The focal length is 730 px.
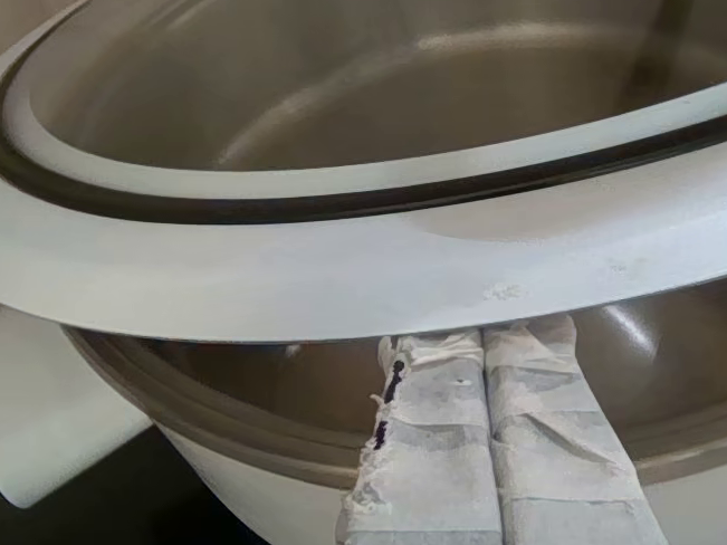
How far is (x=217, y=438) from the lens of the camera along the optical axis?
16.7 centimetres

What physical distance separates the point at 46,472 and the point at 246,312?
137mm

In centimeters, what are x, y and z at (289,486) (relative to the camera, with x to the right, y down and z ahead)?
(-1.7, 5.0, 16.9)

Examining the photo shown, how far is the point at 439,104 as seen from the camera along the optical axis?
355mm

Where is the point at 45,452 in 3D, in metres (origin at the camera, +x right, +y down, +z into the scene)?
(-0.094, 0.054, 0.219)

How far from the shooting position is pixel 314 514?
180 mm

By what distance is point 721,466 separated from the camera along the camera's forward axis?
0.489 feet

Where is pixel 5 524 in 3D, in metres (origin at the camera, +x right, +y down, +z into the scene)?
(-0.144, 0.102, 0.296)

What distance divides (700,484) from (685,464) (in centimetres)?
2.0

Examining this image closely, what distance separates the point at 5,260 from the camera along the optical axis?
5.78 inches

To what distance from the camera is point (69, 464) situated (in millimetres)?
222

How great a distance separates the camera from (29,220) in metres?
0.149

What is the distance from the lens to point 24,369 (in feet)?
0.756

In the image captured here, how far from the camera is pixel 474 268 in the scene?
11.1 centimetres
